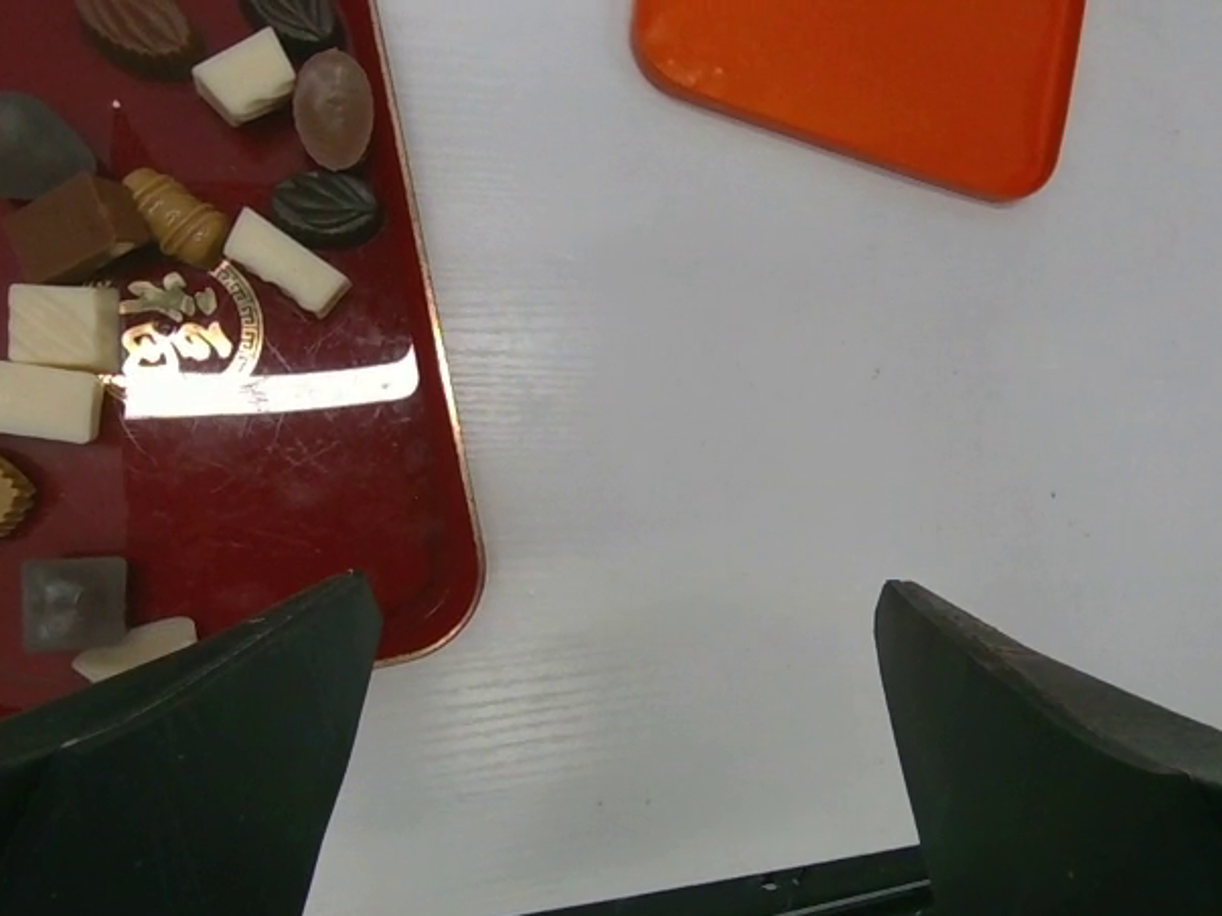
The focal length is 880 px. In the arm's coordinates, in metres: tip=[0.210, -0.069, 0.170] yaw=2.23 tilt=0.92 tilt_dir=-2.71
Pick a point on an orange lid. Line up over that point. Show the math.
Orange lid: at (914, 82)
Going straight down, the gripper lands at: (515, 541)
Gap right in the picture ≈ 0.158 m
Gap up in the picture ≈ 0.183 m
Picture right, in the arm's axes = (cos(yaw), sin(yaw)) = (cos(2.23), sin(2.23)) = (-0.612, 0.790)
Picture up, in the arm's axes = (-sin(yaw), cos(yaw)) = (-0.790, -0.612)
Move = gap right * picture right + gap up * picture up = 0.158 * (-0.612, 0.790) + 0.183 * (-0.790, -0.612) = (-0.241, 0.013) m
New position = tip + move = (0.210, -0.069) + (-0.241, 0.013) = (-0.031, -0.056) m
Length of the move = sqrt((-0.241)^2 + 0.013^2) = 0.241 m
Already lined up (within 0.02 m)? 0.241 >= 0.02, so no
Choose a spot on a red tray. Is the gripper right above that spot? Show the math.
Red tray: at (270, 497)
Going straight down, the gripper lands at: (515, 541)
Gap right in the picture ≈ -0.080 m
Gap up in the picture ≈ 0.015 m
Picture right, in the arm's axes = (cos(yaw), sin(yaw)) = (cos(2.23), sin(2.23)) = (-0.612, 0.790)
Picture up, in the arm's axes = (-sin(yaw), cos(yaw)) = (-0.790, -0.612)
Move = gap right * picture right + gap up * picture up = -0.080 * (-0.612, 0.790) + 0.015 * (-0.790, -0.612) = (0.037, -0.072) m
New position = tip + move = (0.210, -0.069) + (0.037, -0.072) = (0.247, -0.141) m
Length of the move = sqrt(0.037^2 + (-0.072)^2) = 0.081 m
Lined up (within 0.02 m)? 0.081 >= 0.02, so no
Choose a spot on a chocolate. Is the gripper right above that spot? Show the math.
Chocolate: at (27, 153)
Going straight down, the gripper lands at: (515, 541)
Gap right in the picture ≈ -0.144 m
Gap up in the picture ≈ 0.115 m
Picture right, in the arm's axes = (cos(yaw), sin(yaw)) = (cos(2.23), sin(2.23)) = (-0.612, 0.790)
Picture up, in the arm's axes = (-sin(yaw), cos(yaw)) = (-0.790, -0.612)
Move = gap right * picture right + gap up * picture up = -0.144 * (-0.612, 0.790) + 0.115 * (-0.790, -0.612) = (-0.003, -0.184) m
New position = tip + move = (0.210, -0.069) + (-0.003, -0.184) = (0.207, -0.253) m
Length of the move = sqrt((-0.003)^2 + (-0.184)^2) = 0.184 m
Lined up (within 0.02 m)? 0.184 >= 0.02, so no
